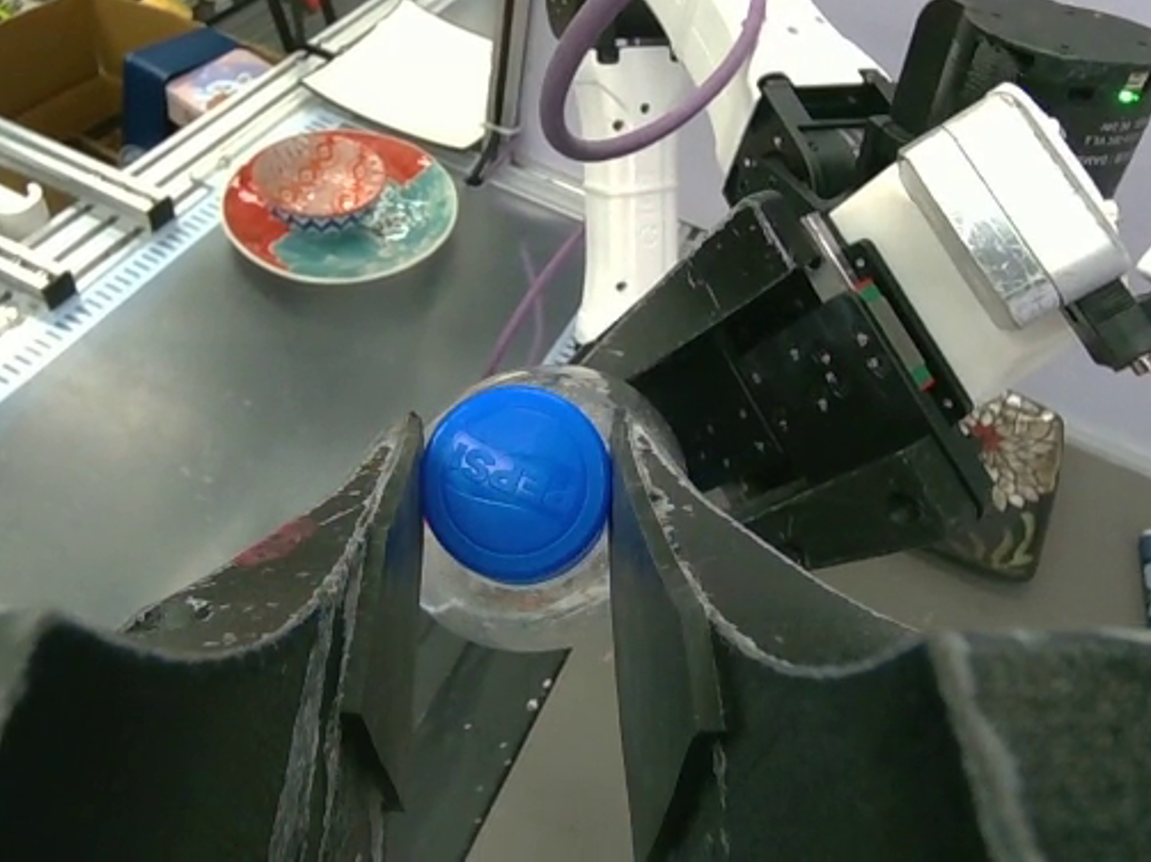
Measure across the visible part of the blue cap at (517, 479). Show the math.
True size: about 2.9 cm
Edges: (517, 386), (517, 583)
Apparent size = 583 - 386 = 197 px
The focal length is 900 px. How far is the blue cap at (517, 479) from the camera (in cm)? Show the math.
Depth = focal length * true size / apparent size = 900 * 2.9 / 197 = 13.2 cm
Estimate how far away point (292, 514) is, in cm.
65.0
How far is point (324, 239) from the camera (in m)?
0.811
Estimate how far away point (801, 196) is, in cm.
31.7
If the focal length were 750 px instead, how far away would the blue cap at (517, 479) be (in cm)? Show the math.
Depth = focal length * true size / apparent size = 750 * 2.9 / 197 = 11.0 cm
